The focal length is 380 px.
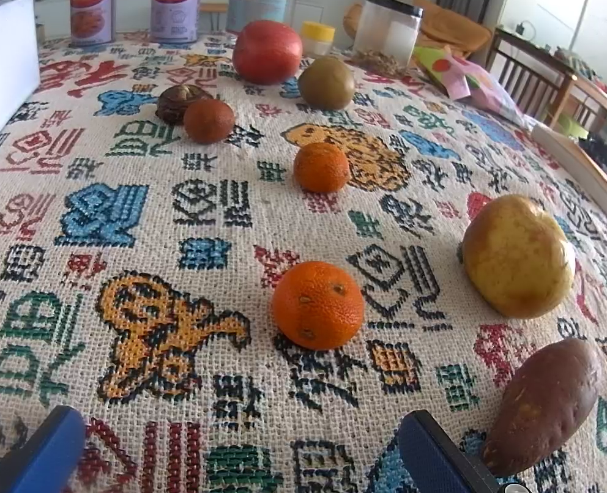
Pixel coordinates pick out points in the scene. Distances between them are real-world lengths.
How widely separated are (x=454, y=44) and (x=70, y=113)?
237.5 cm

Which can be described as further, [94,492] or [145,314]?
[145,314]

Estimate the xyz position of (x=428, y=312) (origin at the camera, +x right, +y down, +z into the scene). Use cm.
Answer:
(5.9, 2.9, 17.0)

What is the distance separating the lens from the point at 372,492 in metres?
0.10

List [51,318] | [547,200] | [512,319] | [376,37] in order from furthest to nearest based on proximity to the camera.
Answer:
[376,37] > [547,200] > [512,319] > [51,318]

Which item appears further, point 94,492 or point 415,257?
point 415,257

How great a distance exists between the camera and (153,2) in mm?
389

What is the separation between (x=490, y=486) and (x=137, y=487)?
0.318 feet

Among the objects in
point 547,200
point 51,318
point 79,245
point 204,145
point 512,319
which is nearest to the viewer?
point 51,318

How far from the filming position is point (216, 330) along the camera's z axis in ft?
0.44

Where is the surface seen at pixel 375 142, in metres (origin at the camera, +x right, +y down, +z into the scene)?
(0.060, -0.085, 0.297)

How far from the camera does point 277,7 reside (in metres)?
0.43

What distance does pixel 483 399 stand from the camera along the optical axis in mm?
141

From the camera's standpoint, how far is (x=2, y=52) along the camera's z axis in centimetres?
19.2

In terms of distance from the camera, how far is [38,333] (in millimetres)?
114

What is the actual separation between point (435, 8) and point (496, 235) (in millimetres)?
2564

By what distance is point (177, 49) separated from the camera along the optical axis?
402 millimetres

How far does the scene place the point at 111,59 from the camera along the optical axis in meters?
0.36

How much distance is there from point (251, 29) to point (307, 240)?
0.24m

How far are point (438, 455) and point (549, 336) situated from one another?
5.94 inches

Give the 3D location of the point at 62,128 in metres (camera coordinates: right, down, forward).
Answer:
(-0.169, -0.094, 0.226)

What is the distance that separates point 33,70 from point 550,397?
43.5 cm

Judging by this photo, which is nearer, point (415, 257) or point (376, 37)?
point (415, 257)
